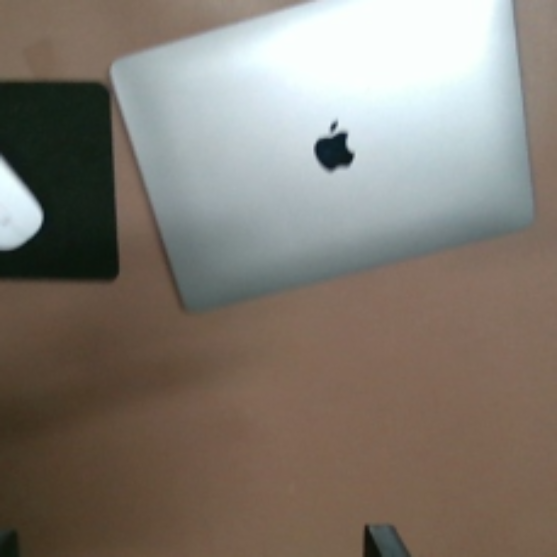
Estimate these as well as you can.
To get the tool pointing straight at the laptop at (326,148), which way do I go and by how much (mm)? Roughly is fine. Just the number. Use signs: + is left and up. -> [-84, 171]
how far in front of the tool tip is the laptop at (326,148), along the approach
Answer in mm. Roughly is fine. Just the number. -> 315
